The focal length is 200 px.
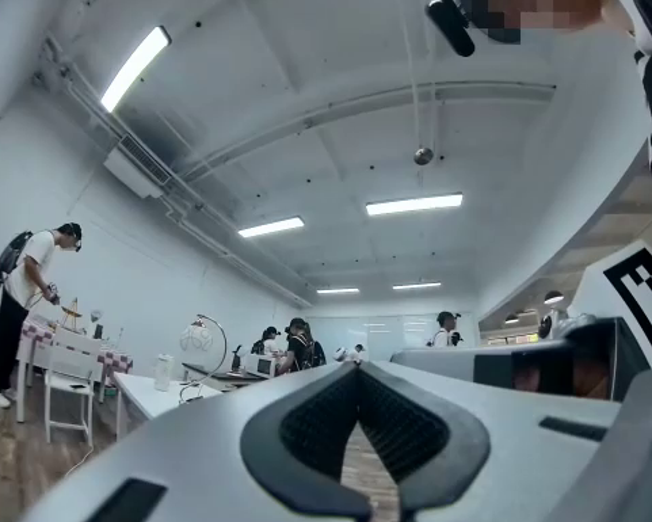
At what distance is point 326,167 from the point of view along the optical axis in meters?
2.88

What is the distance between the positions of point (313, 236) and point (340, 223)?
825mm

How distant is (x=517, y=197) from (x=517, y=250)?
924mm

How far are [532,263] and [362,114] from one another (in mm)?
3189

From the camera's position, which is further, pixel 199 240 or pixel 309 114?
pixel 199 240

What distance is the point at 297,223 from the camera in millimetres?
2865

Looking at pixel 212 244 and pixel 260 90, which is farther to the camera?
pixel 212 244

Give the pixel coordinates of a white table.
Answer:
(149,396)

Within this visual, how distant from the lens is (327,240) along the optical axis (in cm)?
473.7

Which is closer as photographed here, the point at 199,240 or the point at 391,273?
the point at 199,240

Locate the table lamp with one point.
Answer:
(204, 342)

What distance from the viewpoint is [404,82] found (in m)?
1.56

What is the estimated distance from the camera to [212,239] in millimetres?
3402

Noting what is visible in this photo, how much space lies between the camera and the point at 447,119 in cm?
189.7

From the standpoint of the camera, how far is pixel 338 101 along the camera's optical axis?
186.4cm

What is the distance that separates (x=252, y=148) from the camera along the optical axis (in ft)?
8.25

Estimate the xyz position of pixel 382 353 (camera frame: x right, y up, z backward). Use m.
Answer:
(1.509, -2.544, -5.137)

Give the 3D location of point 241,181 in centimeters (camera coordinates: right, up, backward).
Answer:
(-142.1, 132.4, -324.5)

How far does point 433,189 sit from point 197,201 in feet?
12.80
